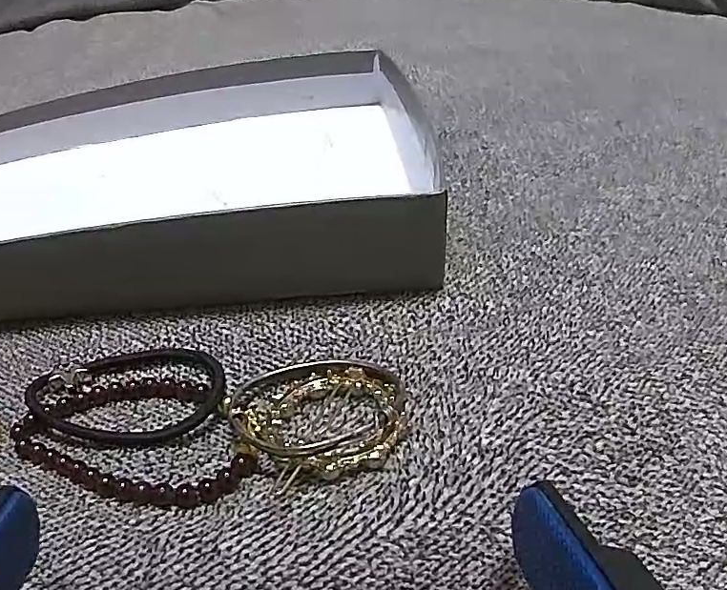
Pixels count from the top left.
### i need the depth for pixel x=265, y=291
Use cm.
It's 19.5 centimetres away.

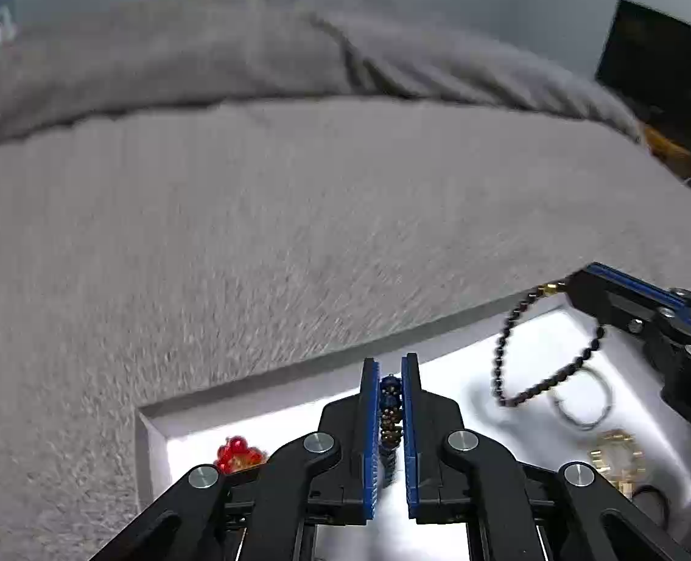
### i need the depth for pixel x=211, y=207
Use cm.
It's 31.7 centimetres away.

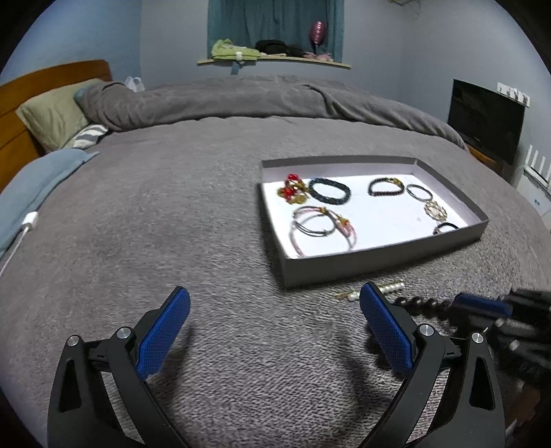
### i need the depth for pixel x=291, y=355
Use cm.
It's 11.8 centimetres away.

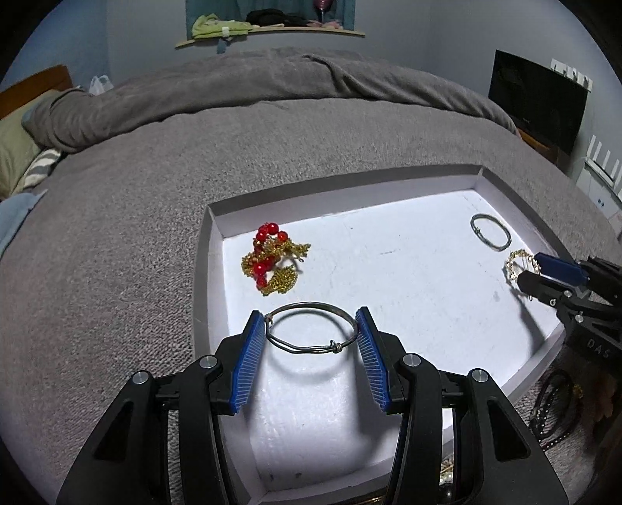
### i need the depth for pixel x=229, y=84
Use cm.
It's 46.8 centimetres away.

